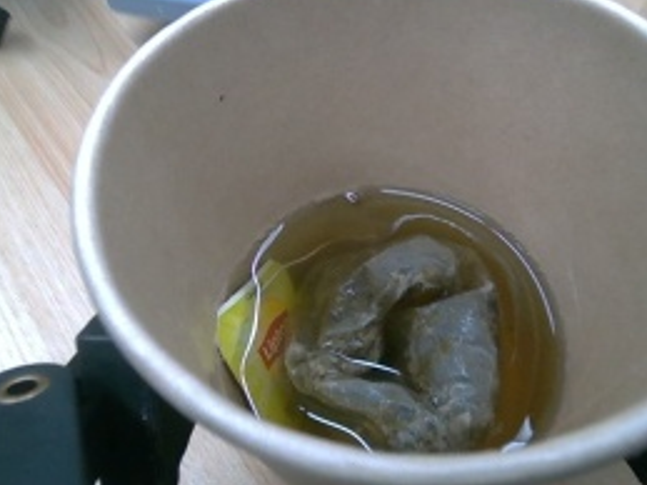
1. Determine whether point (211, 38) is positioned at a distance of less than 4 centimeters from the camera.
No
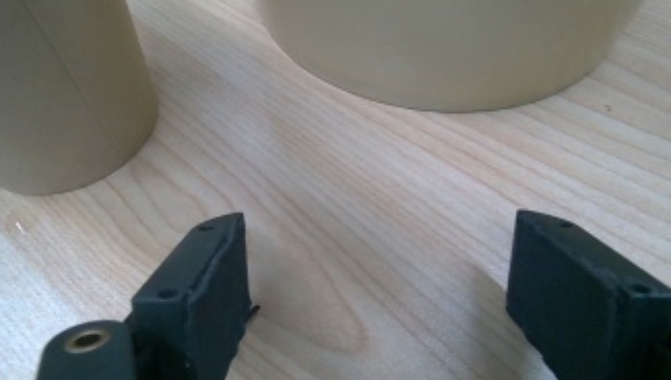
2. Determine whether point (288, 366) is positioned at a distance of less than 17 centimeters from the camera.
Yes
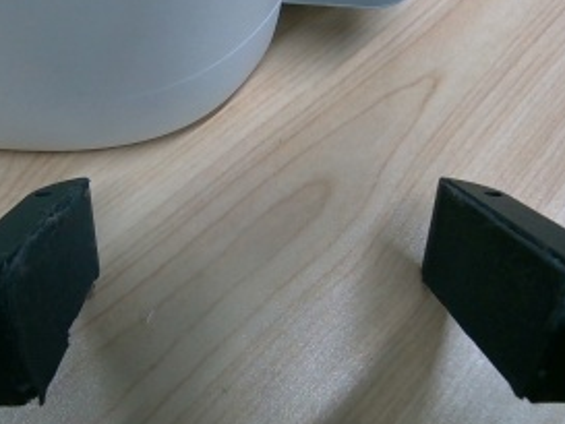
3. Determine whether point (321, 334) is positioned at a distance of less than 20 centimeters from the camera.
Yes
